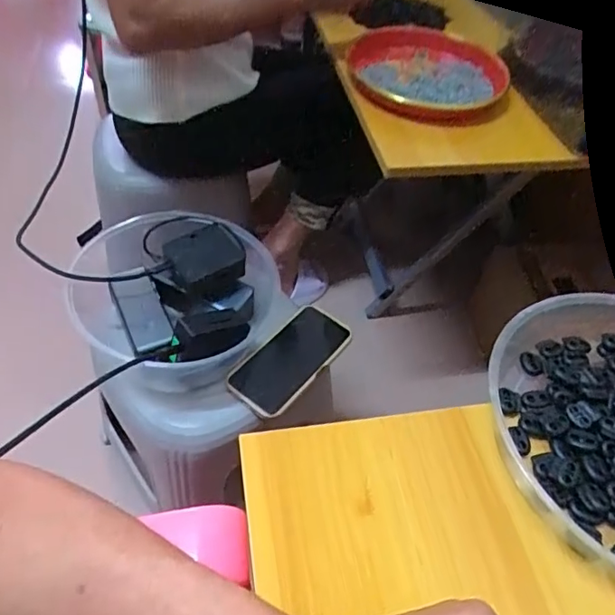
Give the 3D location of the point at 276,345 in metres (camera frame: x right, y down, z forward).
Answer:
(-0.039, 0.049, 0.663)

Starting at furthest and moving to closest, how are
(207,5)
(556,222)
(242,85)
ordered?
(556,222), (242,85), (207,5)

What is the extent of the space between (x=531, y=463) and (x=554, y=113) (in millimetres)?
570

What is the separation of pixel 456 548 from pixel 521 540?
4.4 centimetres

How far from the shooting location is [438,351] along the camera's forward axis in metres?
1.15

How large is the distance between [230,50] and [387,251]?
0.54 m

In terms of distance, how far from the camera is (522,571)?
1.076ft

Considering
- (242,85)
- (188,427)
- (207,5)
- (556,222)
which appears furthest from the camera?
(556,222)

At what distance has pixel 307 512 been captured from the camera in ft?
1.14

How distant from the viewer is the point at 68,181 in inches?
42.82

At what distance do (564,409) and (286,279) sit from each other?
2.343 feet

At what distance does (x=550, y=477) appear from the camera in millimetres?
359

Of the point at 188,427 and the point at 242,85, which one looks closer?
the point at 188,427

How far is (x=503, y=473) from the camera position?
0.36 meters

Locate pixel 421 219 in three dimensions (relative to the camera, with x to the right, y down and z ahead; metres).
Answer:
(0.226, -0.174, 1.038)

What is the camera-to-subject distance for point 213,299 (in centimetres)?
64.1

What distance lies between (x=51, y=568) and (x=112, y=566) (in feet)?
0.09

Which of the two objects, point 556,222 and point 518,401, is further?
point 556,222

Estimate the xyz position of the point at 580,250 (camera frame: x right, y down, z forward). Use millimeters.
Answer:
(520, -108, 1003)

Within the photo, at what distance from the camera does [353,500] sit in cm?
34.7

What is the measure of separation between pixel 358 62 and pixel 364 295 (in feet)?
1.57

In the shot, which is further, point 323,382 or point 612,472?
point 323,382

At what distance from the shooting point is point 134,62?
763 mm
